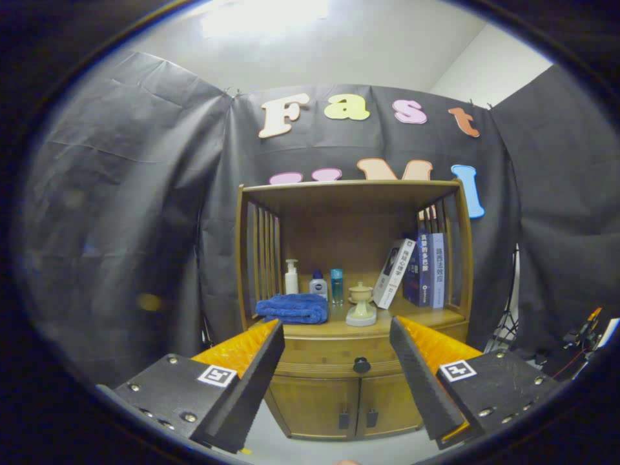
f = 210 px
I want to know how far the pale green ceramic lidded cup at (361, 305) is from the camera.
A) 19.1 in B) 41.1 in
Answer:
A
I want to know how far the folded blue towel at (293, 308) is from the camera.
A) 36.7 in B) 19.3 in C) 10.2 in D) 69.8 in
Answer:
B
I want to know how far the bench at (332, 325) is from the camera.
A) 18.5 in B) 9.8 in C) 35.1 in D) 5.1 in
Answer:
A
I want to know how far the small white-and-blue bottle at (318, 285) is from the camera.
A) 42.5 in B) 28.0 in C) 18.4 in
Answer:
B
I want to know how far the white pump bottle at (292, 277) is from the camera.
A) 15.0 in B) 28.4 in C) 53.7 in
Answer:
B
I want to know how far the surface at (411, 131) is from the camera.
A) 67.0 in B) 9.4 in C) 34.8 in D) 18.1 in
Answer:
C
